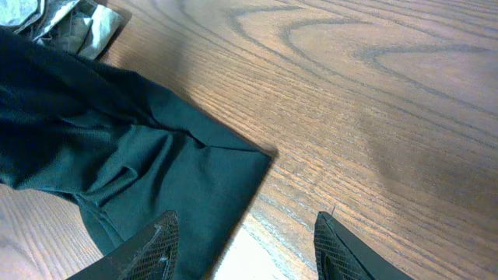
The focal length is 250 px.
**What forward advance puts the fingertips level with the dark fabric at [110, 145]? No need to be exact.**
21 centimetres.

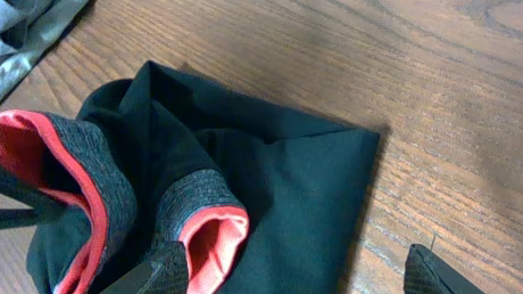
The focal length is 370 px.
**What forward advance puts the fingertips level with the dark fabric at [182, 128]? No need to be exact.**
18 centimetres.

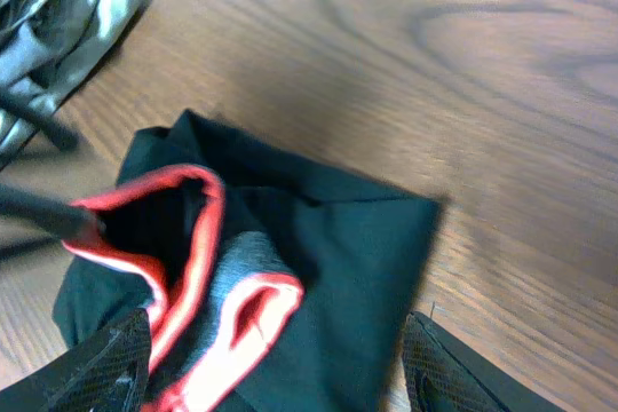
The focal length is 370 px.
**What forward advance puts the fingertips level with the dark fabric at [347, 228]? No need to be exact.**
14 centimetres.

